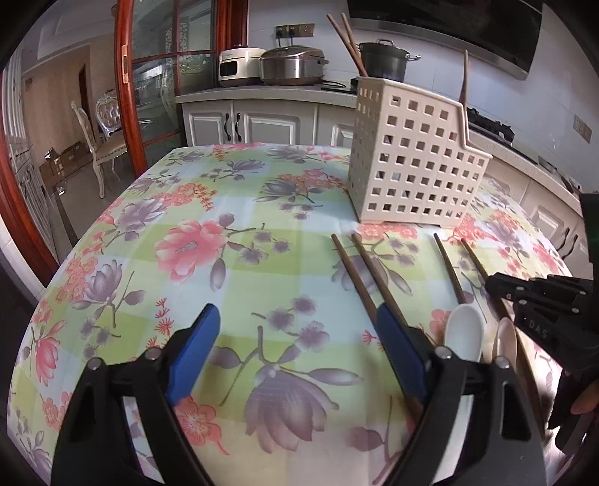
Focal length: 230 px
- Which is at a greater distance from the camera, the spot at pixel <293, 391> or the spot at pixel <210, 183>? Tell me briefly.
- Looks like the spot at pixel <210, 183>.
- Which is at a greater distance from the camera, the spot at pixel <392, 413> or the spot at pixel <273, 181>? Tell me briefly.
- Looks like the spot at pixel <273, 181>.
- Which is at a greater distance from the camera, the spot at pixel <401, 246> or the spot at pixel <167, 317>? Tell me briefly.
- Looks like the spot at pixel <401, 246>.
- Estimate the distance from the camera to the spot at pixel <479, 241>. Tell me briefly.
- Somewhere near 0.233 m.
